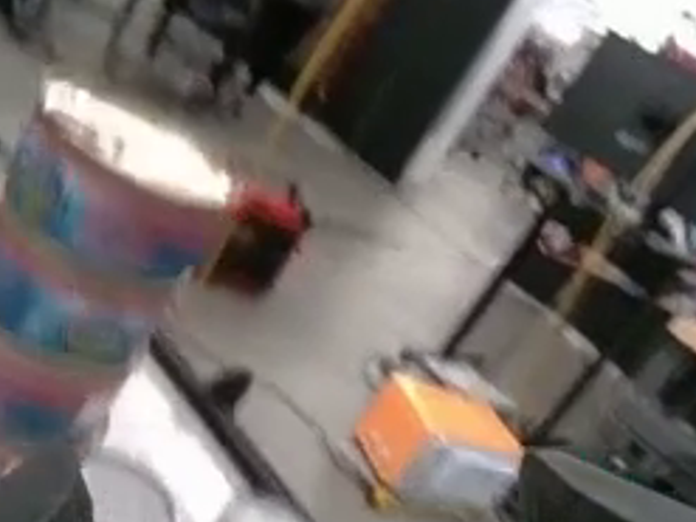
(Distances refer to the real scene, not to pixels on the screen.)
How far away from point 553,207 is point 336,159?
3.04 m

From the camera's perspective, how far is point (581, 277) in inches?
136.12

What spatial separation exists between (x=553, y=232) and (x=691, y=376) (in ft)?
2.69

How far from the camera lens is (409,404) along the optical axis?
285.9cm

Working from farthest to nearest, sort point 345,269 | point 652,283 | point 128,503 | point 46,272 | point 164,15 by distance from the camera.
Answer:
point 164,15 → point 345,269 → point 652,283 → point 128,503 → point 46,272

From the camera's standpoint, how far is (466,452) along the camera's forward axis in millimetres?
2819

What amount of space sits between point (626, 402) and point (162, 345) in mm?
2558

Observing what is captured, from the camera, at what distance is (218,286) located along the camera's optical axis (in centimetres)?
347.2

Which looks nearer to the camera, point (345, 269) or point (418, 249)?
point (345, 269)

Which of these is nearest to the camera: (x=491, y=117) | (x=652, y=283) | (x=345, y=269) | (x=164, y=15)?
(x=652, y=283)

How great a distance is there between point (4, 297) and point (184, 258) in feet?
0.23

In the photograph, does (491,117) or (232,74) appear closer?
(232,74)

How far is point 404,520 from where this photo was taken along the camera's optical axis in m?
2.74

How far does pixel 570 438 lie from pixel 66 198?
3.37m

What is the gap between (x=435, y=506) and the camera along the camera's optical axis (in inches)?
113.96

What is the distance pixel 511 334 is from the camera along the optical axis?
3.74 meters

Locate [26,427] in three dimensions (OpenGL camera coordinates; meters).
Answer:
(-0.128, -0.066, -0.348)

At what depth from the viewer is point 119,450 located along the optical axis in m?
0.68

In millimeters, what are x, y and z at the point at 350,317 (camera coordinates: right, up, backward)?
(0, -249, -3990)

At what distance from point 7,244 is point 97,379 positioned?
65mm

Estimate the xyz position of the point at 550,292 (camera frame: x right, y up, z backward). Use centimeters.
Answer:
(76.9, -12.7, -365.3)

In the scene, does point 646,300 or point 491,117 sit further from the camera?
point 491,117

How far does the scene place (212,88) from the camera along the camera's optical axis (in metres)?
5.67
